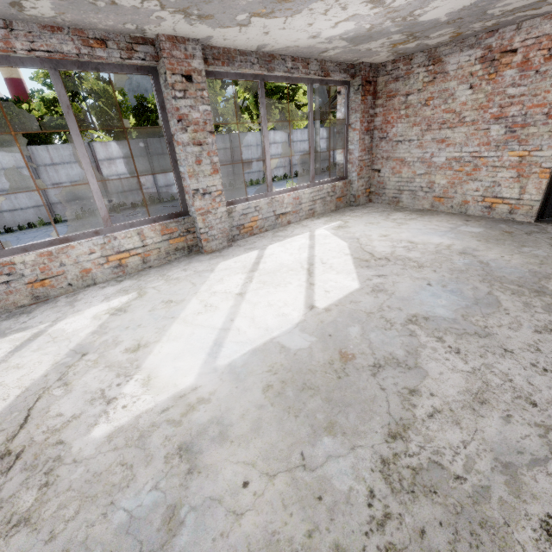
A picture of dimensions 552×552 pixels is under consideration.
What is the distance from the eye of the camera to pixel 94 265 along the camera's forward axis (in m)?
4.20

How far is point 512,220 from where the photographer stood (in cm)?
545

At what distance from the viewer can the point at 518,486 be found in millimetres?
1494

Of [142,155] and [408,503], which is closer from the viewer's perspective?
[408,503]

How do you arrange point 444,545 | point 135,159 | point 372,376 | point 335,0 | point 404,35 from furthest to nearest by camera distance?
point 135,159 > point 404,35 > point 335,0 > point 372,376 > point 444,545

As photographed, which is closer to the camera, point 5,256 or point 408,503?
point 408,503

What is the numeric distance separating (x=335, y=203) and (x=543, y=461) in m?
6.39

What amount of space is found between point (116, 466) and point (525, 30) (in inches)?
308

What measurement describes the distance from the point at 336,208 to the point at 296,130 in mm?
19287

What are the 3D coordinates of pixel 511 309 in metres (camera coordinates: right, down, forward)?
(2.47, 0.35, 2.90)

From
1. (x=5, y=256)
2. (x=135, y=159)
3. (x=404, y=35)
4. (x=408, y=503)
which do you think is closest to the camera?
(x=408, y=503)

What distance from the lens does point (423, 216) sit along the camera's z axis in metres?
6.15

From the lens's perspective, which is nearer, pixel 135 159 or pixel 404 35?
pixel 404 35

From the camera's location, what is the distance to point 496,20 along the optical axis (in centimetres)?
435

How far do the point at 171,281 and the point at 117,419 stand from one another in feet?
7.76

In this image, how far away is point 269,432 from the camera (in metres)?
1.89

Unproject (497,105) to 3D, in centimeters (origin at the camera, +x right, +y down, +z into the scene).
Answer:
(409, -315, 510)

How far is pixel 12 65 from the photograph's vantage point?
10.5 ft

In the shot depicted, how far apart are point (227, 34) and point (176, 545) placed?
545 centimetres

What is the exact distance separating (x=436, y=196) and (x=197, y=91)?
5488 millimetres

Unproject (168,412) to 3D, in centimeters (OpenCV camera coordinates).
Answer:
(-82, 104, 210)

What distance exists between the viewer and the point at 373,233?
5426 millimetres

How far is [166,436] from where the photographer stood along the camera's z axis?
1923 mm
